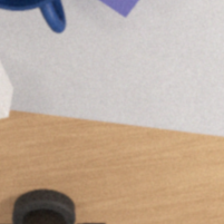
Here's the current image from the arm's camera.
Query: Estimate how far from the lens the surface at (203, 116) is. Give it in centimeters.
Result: 45.4 cm.
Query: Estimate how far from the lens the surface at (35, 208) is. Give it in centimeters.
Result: 50.4 cm.
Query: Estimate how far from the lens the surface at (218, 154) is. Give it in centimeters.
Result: 49.9 cm.
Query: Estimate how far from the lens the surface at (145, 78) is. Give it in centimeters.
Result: 41.4 cm.
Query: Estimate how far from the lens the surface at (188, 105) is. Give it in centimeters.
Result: 44.2 cm.
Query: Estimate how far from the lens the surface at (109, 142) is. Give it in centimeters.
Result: 47.0 cm.
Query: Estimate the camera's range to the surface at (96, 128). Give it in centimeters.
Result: 45.5 cm.
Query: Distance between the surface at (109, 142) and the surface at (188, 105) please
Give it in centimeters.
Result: 10.4 cm.
